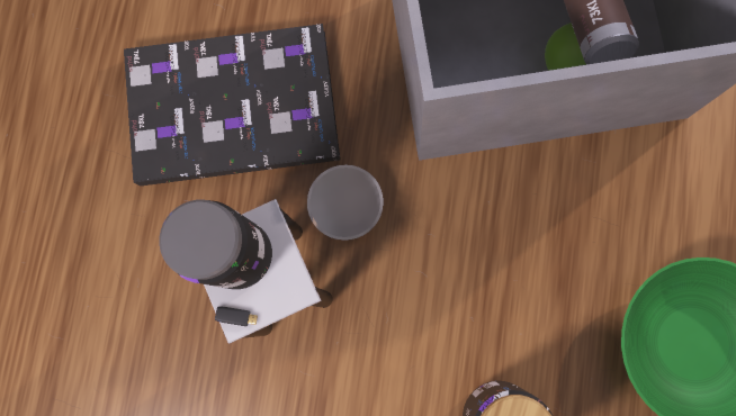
- I want to know how far the bowl at [344, 202] is from the jar at [215, 245]. Answer in mm.
= 286
- Is distance camera to the spot at [643, 380] smaller than 1000 mm?
= yep
- Camera-to-spot at [16, 84] range, in mm?
= 837
- For this photo, is the bowl at [344, 202] or the spot at [196, 205] closer to the camera?
= spot at [196, 205]
- Depth reading at the jar at [215, 245], in mm?
= 523
- Say the depth of the spot at [277, 270]. Answer in mm.
= 649
